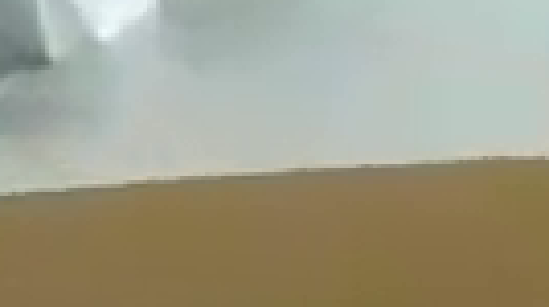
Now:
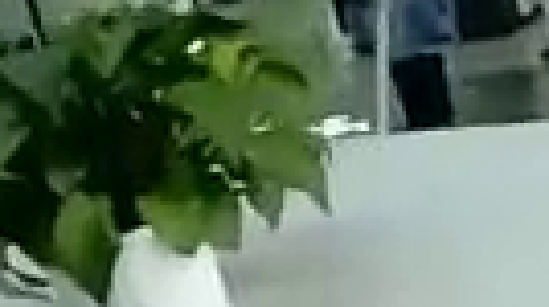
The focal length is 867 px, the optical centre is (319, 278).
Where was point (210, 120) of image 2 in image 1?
out of view
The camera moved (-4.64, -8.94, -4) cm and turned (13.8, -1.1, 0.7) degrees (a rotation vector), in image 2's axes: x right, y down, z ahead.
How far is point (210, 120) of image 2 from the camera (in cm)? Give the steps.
Match in image 1: out of view, so can't triangulate
Estimated depth ≈ 61.7 cm
